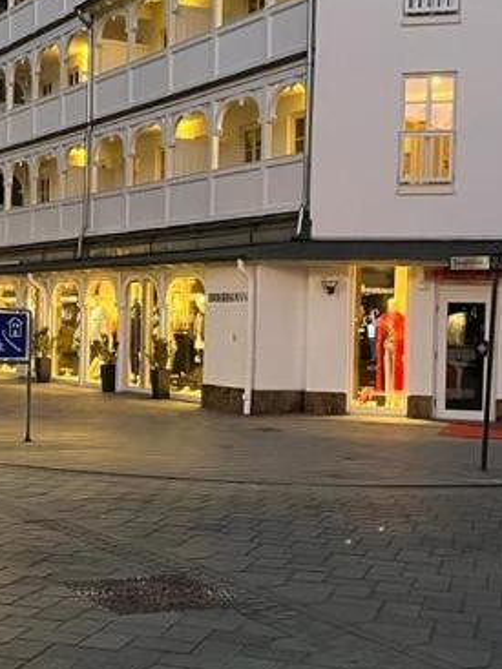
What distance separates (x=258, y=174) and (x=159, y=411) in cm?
569

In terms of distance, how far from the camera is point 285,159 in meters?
25.7

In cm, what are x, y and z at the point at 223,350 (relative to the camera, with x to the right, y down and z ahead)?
(-61, 36, 2609)

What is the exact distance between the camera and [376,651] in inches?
269

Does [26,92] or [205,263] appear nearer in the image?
[205,263]

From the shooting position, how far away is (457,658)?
22.2 ft

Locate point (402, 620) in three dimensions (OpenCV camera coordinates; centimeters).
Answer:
(94, 180, 762)

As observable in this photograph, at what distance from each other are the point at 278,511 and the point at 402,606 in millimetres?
4242

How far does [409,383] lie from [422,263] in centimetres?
248

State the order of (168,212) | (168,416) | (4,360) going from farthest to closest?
(168,212) → (168,416) → (4,360)

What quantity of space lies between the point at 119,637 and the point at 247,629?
80cm

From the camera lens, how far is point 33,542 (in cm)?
981

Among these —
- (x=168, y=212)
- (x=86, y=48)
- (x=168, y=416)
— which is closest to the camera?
(x=168, y=416)

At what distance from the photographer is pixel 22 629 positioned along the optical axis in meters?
6.88

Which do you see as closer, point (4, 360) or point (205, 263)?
point (4, 360)

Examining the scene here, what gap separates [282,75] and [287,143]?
2.01 metres

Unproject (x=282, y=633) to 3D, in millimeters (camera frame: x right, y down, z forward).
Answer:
(179, 1773, 7137)

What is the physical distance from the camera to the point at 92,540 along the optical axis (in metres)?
10.0

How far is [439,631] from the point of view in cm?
738

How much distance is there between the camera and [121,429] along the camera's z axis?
825 inches

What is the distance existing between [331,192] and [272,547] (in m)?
15.5

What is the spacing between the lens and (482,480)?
15.3 meters

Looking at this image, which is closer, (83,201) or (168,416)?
(168,416)
